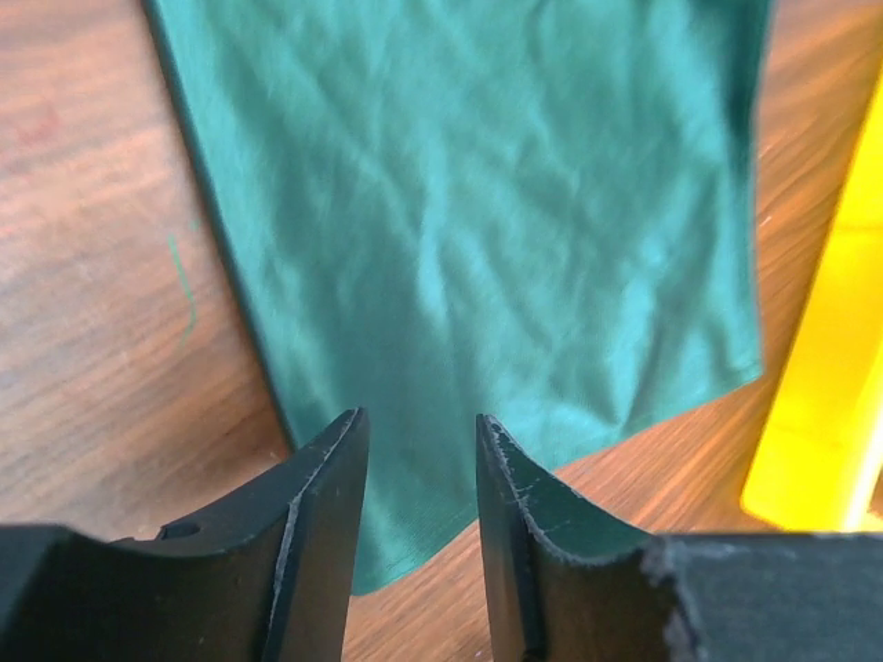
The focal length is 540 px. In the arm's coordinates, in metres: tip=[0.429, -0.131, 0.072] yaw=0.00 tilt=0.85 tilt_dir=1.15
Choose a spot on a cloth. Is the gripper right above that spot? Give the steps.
Cloth: at (483, 206)
Spot straight below the gripper: (362, 390)
Offset right in the picture ≈ 0.051 m
Offset up in the picture ≈ 0.070 m
Picture right, in the arm's axes = (cos(yaw), sin(yaw)) = (cos(0.00), sin(0.00)) = (1.000, 0.000)
Picture up, in the arm's axes = (-sin(yaw), cos(yaw)) = (0.000, 1.000)
Move = offset right × picture right + offset up × picture up = 0.051 × (1.000, 0.000) + 0.070 × (0.000, 1.000) = (0.051, 0.070) m
Target = tip + move = (0.429, -0.131) + (0.051, 0.070) = (0.480, -0.061) m
Distance to move = √(0.051² + 0.070²) = 0.087 m
Lined up (within 0.02 m)? 0.087 ≥ 0.02, so no
